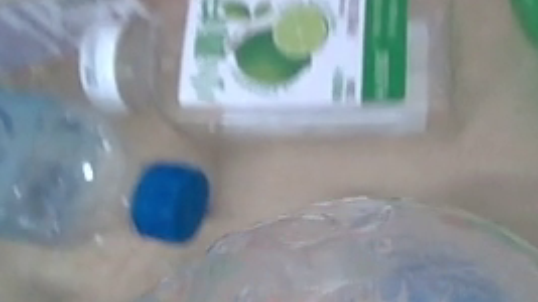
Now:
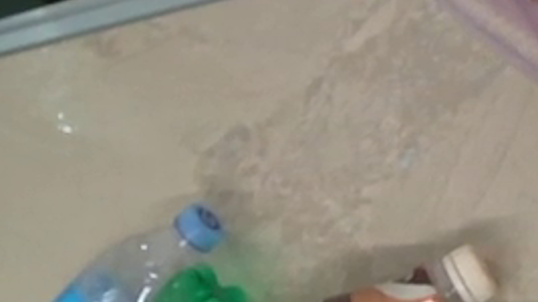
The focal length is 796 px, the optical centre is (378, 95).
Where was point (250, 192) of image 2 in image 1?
out of view
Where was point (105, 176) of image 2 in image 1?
out of view
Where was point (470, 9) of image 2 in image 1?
out of view
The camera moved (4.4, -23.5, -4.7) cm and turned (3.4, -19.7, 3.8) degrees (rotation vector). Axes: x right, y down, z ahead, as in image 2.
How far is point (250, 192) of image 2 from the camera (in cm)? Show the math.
Same point in image 1: out of view, so can't triangulate
Depth by eye ≈ 56.1 cm
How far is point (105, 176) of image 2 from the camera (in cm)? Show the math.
Same point in image 1: out of view, so can't triangulate
Depth by eye ≈ 63.9 cm
